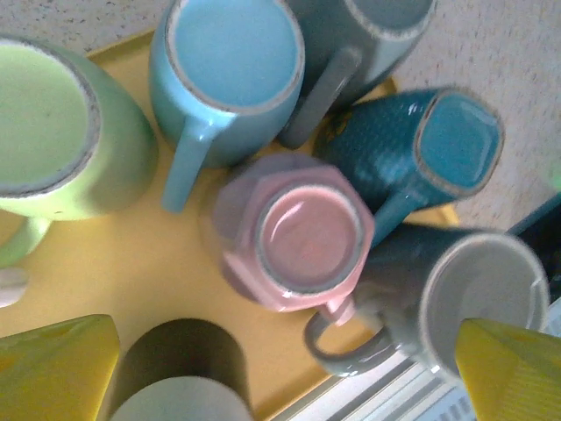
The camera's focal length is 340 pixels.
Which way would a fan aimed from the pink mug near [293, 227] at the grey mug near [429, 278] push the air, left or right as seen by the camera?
right

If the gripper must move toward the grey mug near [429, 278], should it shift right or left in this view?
right

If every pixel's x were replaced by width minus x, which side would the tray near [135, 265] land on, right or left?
right

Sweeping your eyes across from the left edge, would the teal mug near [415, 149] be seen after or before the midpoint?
after

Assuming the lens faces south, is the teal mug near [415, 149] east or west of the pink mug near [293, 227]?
west

